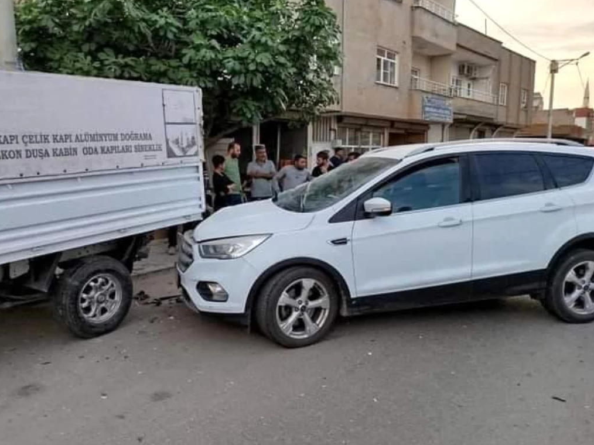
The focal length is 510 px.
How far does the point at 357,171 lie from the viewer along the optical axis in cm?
521

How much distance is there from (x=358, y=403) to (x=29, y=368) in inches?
105

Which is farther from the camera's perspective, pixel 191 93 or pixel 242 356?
pixel 191 93

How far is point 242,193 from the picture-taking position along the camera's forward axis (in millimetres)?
9126

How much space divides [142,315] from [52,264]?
4.06 feet

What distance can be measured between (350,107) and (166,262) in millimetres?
9722

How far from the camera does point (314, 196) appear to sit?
5.06 m

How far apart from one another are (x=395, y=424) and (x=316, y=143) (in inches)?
493

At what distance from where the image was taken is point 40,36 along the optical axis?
6937 mm

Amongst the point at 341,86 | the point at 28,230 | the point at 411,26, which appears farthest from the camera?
the point at 411,26

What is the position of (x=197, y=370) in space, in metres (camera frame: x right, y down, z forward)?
(-0.79, 1.18, 4.05)

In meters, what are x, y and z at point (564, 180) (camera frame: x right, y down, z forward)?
(2.65, -0.41, 5.19)

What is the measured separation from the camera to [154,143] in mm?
5235

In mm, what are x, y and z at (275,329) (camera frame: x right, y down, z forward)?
(-189, 914, 4370)

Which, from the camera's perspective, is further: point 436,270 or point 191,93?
point 191,93

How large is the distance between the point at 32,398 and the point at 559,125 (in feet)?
184

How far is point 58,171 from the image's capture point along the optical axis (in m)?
4.27

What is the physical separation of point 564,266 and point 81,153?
4677 millimetres

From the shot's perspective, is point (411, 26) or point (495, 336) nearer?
point (495, 336)

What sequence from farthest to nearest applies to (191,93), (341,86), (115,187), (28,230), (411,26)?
(411,26) > (341,86) > (191,93) > (115,187) > (28,230)

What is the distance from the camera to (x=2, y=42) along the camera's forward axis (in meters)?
5.78

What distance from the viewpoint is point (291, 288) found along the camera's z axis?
14.5 feet

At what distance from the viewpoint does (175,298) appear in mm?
6034
